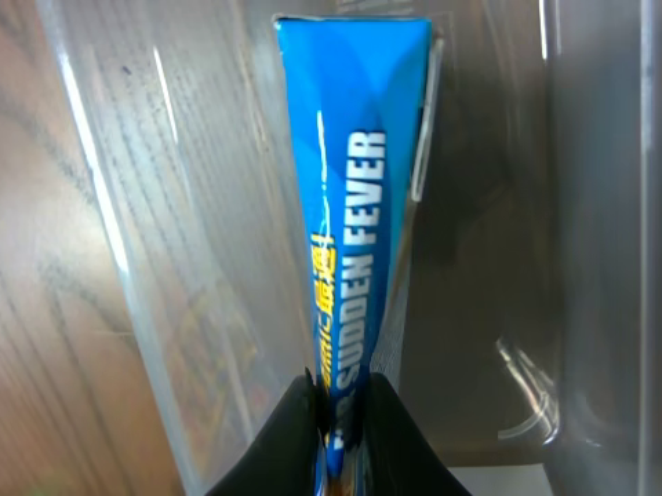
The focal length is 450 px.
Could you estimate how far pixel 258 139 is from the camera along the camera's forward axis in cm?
19.2

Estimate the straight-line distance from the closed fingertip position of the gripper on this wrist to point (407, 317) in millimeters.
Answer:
112

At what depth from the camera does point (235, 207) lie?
20.3 centimetres

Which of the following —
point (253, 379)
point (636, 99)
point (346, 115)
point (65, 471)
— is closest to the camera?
point (346, 115)

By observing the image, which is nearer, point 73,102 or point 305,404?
point 305,404

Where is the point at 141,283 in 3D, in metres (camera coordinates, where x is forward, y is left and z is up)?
(0.223, 0.094, -0.017)

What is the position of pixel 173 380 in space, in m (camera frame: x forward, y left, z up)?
(0.236, 0.083, -0.070)

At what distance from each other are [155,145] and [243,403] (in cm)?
13.4

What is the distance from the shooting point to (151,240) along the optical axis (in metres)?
0.215

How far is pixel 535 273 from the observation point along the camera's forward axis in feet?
0.612

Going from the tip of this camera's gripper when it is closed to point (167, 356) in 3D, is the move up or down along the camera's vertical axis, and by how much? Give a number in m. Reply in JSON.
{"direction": "down", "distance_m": 0.021}

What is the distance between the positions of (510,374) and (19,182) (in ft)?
0.823

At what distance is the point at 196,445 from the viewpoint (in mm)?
245

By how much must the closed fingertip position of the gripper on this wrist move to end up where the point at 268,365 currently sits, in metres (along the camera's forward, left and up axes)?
(0.128, 0.033, -0.024)

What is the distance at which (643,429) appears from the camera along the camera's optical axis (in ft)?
0.645

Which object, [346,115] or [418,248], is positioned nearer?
[346,115]

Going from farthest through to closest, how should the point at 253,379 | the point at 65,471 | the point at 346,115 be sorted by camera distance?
the point at 65,471 > the point at 253,379 > the point at 346,115

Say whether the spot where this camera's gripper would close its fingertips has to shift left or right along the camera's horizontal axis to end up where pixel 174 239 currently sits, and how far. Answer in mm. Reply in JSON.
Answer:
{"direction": "left", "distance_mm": 76}

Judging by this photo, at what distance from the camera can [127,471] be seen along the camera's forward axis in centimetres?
26.0

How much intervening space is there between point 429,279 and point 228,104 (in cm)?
11.5

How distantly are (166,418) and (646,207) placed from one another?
249 millimetres

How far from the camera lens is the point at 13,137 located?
0.700ft

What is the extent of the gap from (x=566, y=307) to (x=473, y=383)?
53 mm

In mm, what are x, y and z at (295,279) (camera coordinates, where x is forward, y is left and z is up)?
(207, 16, -14)

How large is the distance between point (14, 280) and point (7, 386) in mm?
69

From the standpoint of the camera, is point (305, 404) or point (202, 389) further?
point (202, 389)

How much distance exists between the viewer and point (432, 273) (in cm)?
19.4
